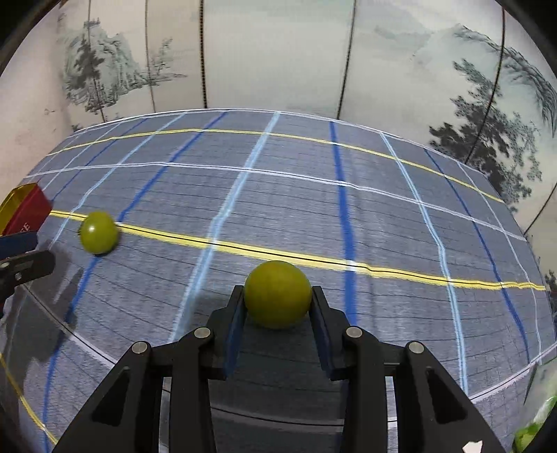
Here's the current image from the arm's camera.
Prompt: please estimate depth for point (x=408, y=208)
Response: 20 cm

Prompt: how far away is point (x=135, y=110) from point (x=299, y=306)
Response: 138 cm

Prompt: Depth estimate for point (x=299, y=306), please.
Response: 10 cm

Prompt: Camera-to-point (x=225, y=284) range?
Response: 14 cm

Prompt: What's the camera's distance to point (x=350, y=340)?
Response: 7 cm

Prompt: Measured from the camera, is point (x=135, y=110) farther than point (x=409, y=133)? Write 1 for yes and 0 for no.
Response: 1

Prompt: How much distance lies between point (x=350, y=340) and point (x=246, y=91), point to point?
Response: 79 cm

